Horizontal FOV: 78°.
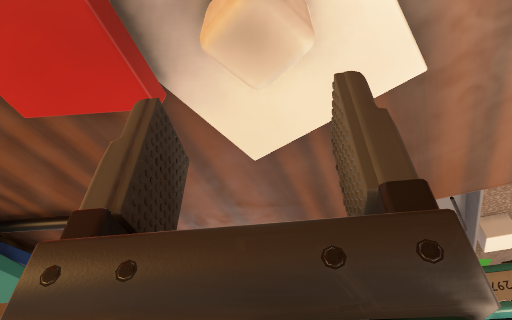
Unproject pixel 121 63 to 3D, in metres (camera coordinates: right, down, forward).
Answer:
(-0.077, -0.055, 0.179)

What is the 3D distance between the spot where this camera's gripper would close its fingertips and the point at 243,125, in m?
0.119

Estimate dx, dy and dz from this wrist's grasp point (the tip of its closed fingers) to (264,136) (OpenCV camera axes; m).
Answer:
(0.009, -0.004, 0.127)

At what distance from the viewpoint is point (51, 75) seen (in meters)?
0.201

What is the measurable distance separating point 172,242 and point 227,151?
0.230 m

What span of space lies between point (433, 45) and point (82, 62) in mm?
228

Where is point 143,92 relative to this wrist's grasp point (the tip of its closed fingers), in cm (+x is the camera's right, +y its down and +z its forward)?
(-6.8, -2.6, 6.3)

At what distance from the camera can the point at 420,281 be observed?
5.6 centimetres

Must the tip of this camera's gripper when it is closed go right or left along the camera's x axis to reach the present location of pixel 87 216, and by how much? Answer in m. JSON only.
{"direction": "left", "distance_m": 0.044}

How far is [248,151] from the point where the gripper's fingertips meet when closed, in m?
0.141

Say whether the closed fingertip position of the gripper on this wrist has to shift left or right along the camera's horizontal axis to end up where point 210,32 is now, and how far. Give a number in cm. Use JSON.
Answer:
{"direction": "left", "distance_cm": 2.0}

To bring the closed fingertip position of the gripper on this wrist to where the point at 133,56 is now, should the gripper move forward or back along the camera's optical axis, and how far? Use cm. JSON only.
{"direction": "forward", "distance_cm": 5.1}

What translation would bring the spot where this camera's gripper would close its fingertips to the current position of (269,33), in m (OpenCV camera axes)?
(0.008, -0.043, 0.014)

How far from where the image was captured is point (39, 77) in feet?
0.674

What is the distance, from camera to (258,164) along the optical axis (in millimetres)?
311

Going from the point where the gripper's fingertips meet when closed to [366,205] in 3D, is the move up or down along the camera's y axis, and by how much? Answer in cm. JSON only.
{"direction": "down", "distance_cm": 2.8}

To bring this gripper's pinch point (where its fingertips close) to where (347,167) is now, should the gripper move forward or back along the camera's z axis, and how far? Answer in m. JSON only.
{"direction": "back", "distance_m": 0.030}

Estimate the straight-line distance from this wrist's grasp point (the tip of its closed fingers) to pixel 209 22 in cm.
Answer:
5.6

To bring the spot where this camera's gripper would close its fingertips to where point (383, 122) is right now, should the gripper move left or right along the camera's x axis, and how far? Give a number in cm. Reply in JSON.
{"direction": "right", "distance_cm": 3.9}

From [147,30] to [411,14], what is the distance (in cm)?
16.6
